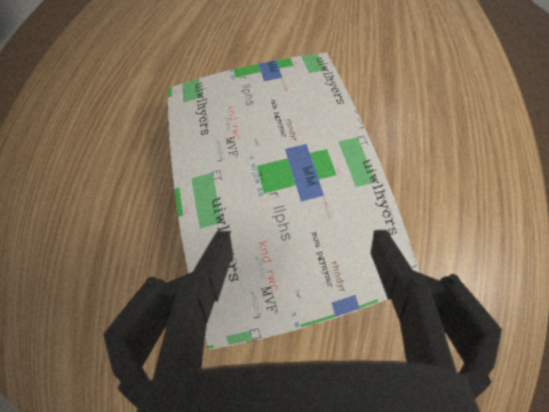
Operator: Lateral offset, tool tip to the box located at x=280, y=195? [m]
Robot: Left by 0.014 m
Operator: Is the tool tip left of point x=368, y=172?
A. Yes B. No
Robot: A. Yes
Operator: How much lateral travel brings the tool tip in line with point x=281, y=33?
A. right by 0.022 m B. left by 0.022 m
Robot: B. left by 0.022 m
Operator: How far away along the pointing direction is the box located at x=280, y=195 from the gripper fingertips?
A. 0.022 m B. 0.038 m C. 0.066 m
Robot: C. 0.066 m
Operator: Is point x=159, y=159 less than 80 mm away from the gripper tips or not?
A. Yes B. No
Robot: B. No
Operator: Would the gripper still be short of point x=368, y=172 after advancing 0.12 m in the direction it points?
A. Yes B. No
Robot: B. No
